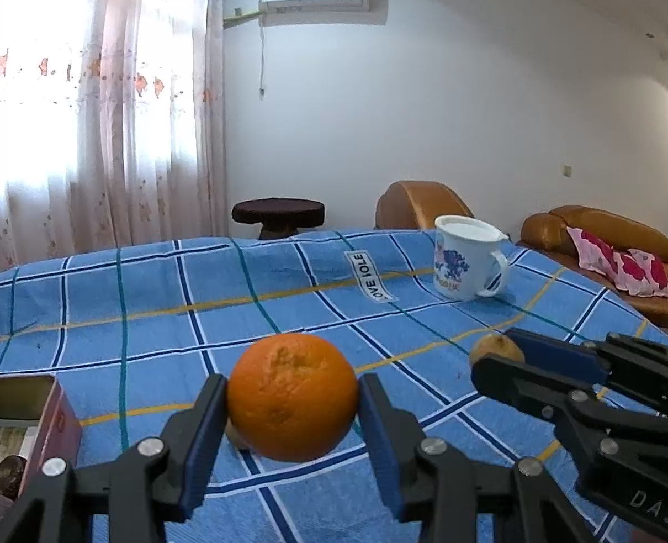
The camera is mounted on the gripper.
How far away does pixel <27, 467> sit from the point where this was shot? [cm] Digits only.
9.1
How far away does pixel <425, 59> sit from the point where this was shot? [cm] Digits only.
215.2
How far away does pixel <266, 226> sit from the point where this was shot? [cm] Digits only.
213.4
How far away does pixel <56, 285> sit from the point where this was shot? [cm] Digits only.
30.6
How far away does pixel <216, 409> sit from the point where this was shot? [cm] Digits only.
9.1
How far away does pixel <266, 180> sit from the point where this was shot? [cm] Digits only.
251.3
